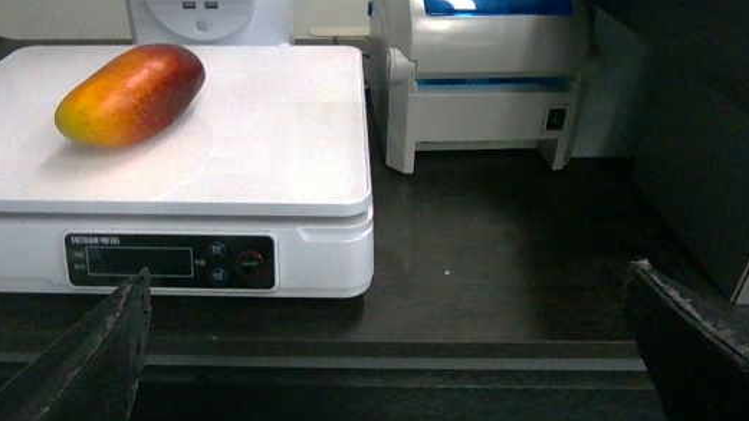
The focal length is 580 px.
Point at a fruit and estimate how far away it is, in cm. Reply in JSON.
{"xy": [141, 91], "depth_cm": 39.1}
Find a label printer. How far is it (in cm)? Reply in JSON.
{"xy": [478, 36], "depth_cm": 48.1}
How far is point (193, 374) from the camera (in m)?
0.380
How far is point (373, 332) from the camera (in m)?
0.382
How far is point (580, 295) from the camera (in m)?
0.411
